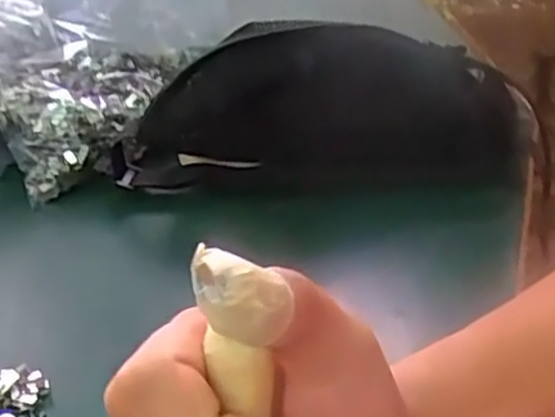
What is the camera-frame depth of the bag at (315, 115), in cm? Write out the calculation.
Opposite edges: (115, 149), (518, 141)
Physical size parallel to the image plane ≈ 29.4 cm
Size in pixels = √((518 − 115)² + (149 − 141)²) = 403 px
Focal length ≈ 730 px
Depth = focal length × physical size ÷ size in pixels = 730 × 29.4 ÷ 403 = 53.3 cm
